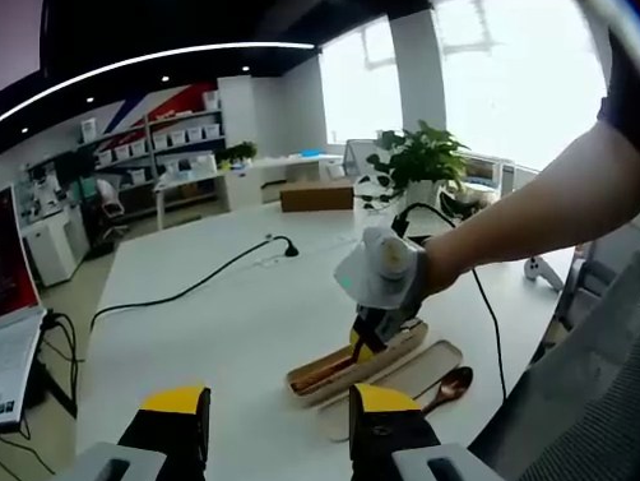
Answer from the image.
What is the depth value of the spot at pixel (74, 202)?
A) 2.88m B) 1.49m
Answer: A
Distance of the spot at pixel (434, 278) from camera < 0.59m?
A) Yes B) No
Answer: A
Say the depth of the spot at pixel (495, 371).
A) 0.17m B) 0.09m C) 0.57m D) 0.31m
Answer: D
Please tell me the depth of the spot at pixel (250, 146) as seen from the camera.
A) 4.94m B) 7.30m C) 2.26m D) 3.34m
Answer: D
